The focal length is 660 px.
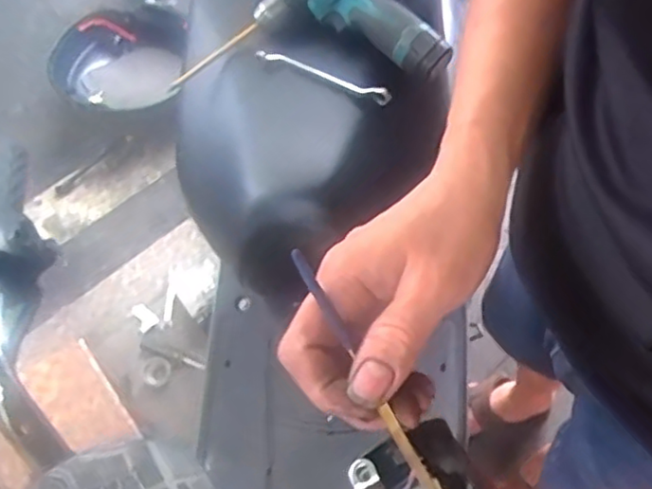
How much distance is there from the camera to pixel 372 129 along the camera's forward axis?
28.75 inches

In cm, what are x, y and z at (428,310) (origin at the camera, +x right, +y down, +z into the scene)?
(4.6, 2.8, 28.9)

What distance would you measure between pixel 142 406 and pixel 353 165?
0.824 meters

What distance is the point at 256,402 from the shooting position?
1.051 metres

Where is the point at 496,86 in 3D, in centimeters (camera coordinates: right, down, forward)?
(9.2, -8.5, 34.3)

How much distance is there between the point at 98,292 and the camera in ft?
4.796

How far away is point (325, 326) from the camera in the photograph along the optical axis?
0.957 feet

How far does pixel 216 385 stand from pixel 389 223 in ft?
2.627

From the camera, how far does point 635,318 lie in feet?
0.971

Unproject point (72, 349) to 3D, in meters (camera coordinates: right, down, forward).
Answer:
(-0.479, 0.197, 1.393)

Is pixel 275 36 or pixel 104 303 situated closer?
pixel 275 36

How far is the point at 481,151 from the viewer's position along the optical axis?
1.053 ft

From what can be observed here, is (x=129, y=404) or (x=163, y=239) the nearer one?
(x=129, y=404)

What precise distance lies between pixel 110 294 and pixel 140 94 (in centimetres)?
45.7

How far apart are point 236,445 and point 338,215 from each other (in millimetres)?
455

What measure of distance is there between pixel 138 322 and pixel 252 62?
2.679ft

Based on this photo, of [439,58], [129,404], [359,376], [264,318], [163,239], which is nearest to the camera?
[359,376]

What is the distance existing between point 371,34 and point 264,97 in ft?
0.454

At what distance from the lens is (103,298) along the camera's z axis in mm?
1461

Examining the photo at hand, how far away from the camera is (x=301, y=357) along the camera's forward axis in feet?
0.950

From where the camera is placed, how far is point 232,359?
3.515ft

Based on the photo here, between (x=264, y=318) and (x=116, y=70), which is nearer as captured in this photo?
(x=264, y=318)

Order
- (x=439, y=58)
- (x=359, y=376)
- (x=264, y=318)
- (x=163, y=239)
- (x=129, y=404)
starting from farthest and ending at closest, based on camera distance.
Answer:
1. (x=163, y=239)
2. (x=129, y=404)
3. (x=264, y=318)
4. (x=439, y=58)
5. (x=359, y=376)
